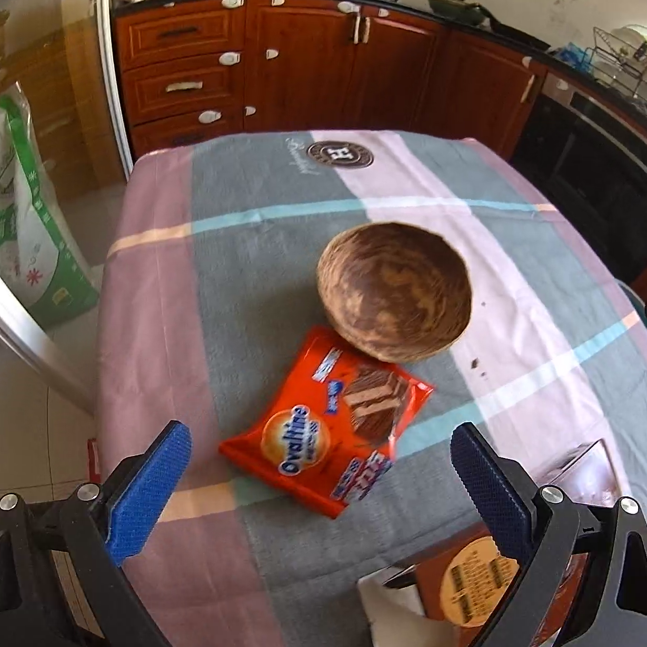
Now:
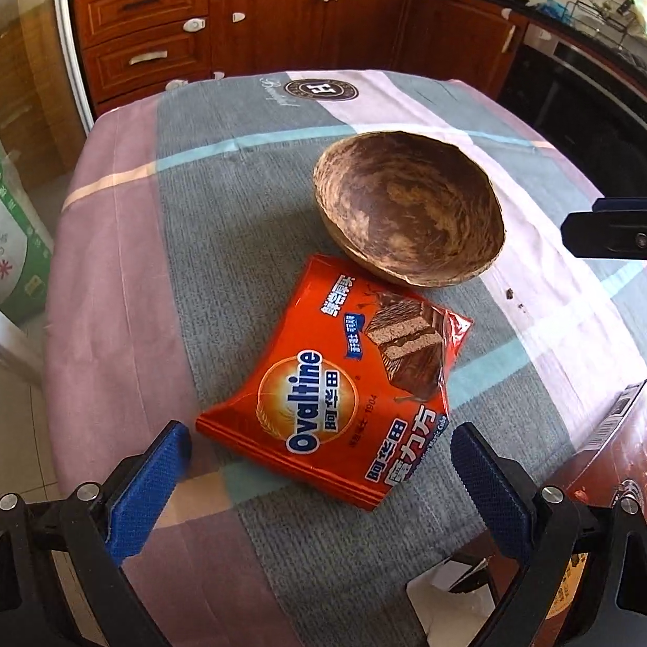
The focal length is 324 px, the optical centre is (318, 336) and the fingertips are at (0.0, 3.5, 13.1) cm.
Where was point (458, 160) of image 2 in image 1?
[442, 248]
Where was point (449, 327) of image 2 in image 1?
[411, 393]
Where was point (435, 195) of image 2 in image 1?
[420, 277]
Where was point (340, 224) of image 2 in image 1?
[336, 304]
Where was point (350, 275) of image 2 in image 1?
[339, 348]
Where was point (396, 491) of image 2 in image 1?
[353, 508]
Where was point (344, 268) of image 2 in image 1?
[335, 341]
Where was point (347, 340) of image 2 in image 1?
[328, 400]
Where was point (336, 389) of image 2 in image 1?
[316, 434]
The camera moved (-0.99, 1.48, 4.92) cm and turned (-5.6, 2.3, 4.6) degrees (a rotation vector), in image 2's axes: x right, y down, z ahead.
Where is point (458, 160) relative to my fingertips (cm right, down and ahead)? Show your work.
Match in image 1: (442, 248)
Lens distortion: too large to triangulate
Depth by eye ≈ 15.9 cm
Right of the camera ≈ 8.3 cm
Down from the camera ≈ -10.5 cm
From the fingertips = (right, down, depth) - fingertips = (8.3, -10.5, 15.9) - (0.0, 3.5, 13.1) = (8.3, -14.0, 2.8) cm
Would closing now pinch that exact spot? no
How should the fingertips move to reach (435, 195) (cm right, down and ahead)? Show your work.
Match in image 1: (420, 277)
Lens distortion: too large to triangulate
Depth by eye ≈ 17.5 cm
Right of the camera ≈ 7.1 cm
Down from the camera ≈ -8.6 cm
From the fingertips = (right, down, depth) - fingertips = (7.1, -8.6, 17.5) - (0.0, 3.5, 13.1) = (7.1, -12.1, 4.4) cm
Would closing now pinch that exact spot? no
